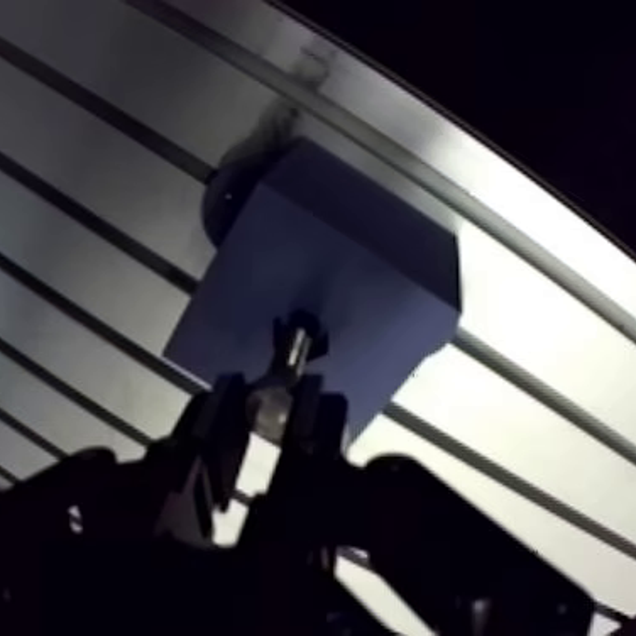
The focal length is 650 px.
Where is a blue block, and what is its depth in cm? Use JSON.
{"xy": [332, 252], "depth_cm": 19.4}
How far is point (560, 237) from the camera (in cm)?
25.8
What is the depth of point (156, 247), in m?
0.275
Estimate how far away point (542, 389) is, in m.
0.301
